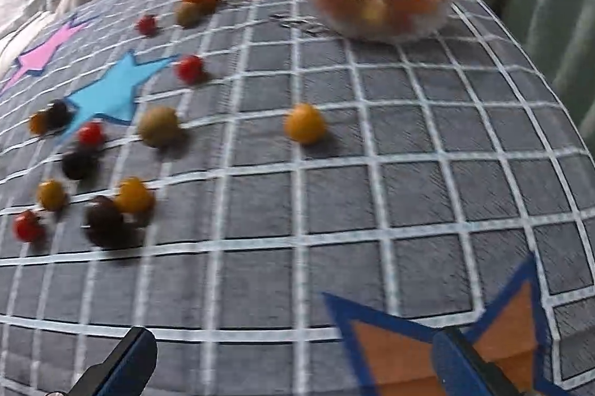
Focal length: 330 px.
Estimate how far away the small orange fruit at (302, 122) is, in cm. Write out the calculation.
Real span ≈ 2.1 cm
Opposite edges: (290, 112), (321, 138)
Span in the image = √((321 - 290)² + (138 - 112)²) = 40 px
Distance from the camera = focal length × real span / span in the image = 330 × 2.1 / 40 = 17.3 cm
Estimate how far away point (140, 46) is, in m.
0.265
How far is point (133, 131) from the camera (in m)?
0.202
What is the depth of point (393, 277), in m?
0.137
